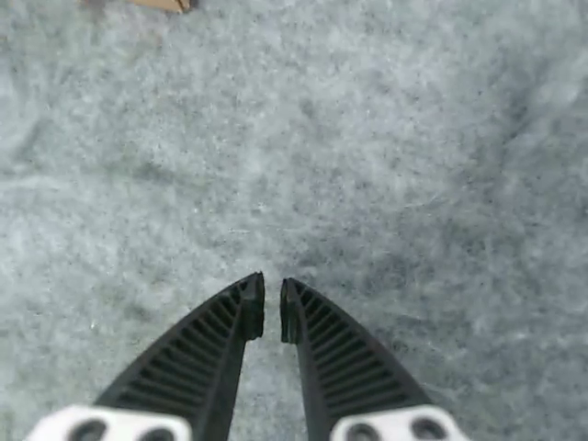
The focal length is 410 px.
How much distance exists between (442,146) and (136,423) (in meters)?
0.120

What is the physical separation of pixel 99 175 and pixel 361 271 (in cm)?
9.9

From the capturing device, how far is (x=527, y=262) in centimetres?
13.5

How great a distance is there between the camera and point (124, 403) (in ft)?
0.262

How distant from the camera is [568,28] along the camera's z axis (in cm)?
14.3

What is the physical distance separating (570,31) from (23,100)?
0.198m

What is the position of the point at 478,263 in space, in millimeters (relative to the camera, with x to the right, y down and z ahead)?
(58, 14, 136)

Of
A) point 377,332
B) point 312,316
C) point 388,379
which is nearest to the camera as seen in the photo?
point 388,379

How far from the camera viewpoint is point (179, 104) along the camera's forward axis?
0.494 feet

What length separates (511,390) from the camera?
131mm

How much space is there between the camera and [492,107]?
14.2cm

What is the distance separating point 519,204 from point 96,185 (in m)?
0.146

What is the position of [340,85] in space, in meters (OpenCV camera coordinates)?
(0.013, -0.048, 0.147)

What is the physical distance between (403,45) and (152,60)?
91 millimetres

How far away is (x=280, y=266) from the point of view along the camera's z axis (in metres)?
0.141

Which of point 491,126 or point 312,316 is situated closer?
point 312,316

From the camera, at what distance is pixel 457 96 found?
144mm

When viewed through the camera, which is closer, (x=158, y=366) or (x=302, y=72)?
(x=158, y=366)

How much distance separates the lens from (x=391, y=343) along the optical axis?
0.135m

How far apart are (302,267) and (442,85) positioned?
0.261 feet

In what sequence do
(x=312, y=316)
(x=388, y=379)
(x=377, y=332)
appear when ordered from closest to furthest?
(x=388, y=379) → (x=312, y=316) → (x=377, y=332)

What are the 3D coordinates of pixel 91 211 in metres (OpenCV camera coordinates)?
(-0.075, -0.003, 0.148)

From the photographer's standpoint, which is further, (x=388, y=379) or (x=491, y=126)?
(x=491, y=126)
